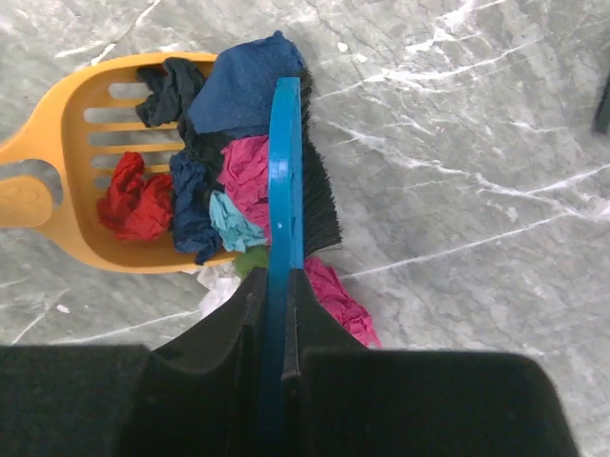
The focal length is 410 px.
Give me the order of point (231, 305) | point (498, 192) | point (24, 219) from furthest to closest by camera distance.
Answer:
point (498, 192) > point (24, 219) > point (231, 305)

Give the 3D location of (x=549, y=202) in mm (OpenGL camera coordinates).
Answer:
(137, 15, -233)

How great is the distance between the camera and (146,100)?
0.605 feet

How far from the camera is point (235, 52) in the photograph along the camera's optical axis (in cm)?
16.5

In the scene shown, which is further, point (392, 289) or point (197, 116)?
point (392, 289)

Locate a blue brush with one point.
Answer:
[285,182]

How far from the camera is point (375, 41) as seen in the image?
196 mm

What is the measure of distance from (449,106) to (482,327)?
0.145 metres

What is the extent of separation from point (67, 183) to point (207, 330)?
0.117m

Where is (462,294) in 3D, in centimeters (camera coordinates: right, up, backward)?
(9.7, -4.1, -25.8)

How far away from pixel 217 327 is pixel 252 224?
100 mm

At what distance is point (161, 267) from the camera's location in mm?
204

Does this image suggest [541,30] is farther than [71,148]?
Yes

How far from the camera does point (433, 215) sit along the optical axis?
0.235m

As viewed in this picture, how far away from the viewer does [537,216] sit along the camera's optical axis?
0.777ft

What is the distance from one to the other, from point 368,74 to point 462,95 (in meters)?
0.049

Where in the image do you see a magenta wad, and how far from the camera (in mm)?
(341, 300), 240 mm

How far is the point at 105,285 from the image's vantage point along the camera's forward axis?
249mm

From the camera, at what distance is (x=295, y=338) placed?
85mm
